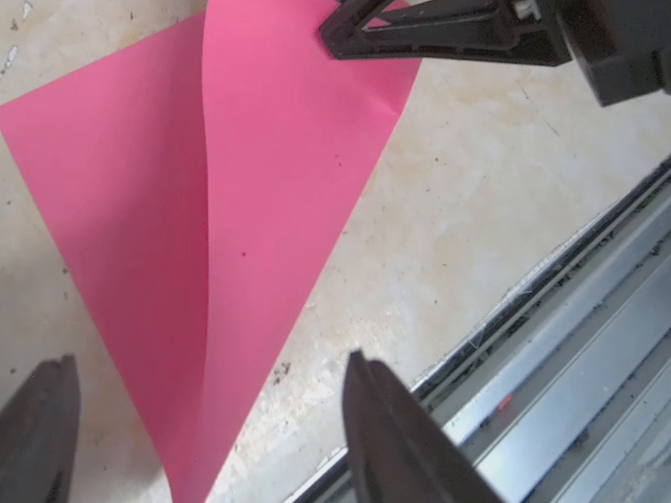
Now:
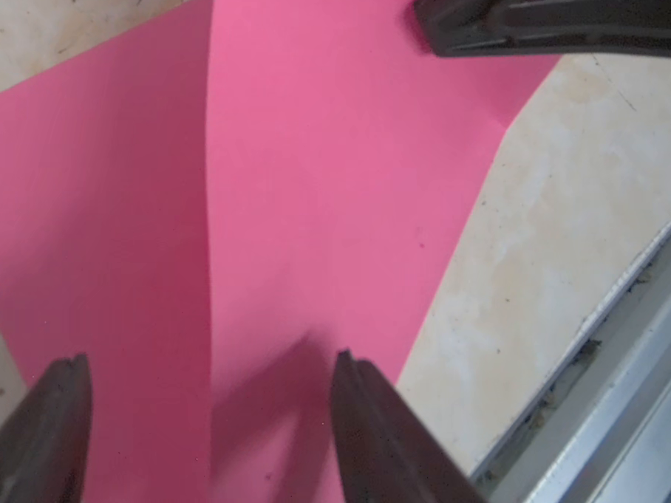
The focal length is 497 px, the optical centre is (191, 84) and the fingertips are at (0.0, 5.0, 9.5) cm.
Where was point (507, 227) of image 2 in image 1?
[446, 210]
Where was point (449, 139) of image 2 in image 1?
[347, 114]
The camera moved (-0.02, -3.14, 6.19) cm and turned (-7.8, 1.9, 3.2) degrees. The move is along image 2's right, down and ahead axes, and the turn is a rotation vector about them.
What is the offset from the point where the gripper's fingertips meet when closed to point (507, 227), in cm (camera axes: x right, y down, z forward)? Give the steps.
Match in image 1: (446, 210)
Lens distortion: small
Corrected for the turn = (446, 210) rotated by (7.8, -1.9, -3.2) degrees = (425, 125)
Shift in y = 125 - 227 = -102 px
Pixels from centre = 125 - 84 = 41 px
Depth = (focal length * move down - pixels from centre * move ahead) / shift = (497 * (-3.14) - 41 * 6.19) / (-102) = (-1560.58 - 253.79) / (-102) = -1814.37 / (-102) = 17.8 cm
Right of the camera: about 11.4 cm
Down from the camera: about 4.8 cm
From the fingertips = (right, down, depth) - fingertips = (11.4, 4.8, 17.8) - (0.0, 5.0, 9.5) = (11.4, -0.2, 8.3) cm
Would closing now pinch that exact spot? no
